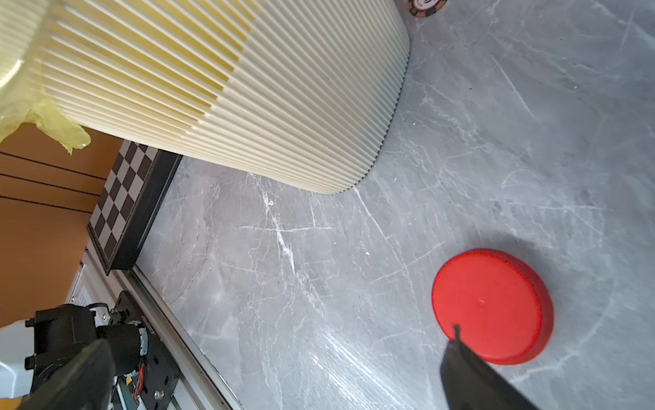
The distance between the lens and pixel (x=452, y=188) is 30 cm.
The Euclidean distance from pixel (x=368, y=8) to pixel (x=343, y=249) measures 21 cm.
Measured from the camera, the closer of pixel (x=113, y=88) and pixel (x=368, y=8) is pixel (x=113, y=88).
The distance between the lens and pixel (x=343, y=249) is 34 cm.
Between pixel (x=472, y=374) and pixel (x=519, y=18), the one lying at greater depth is pixel (x=519, y=18).
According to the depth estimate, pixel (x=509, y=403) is 8 cm from the camera.
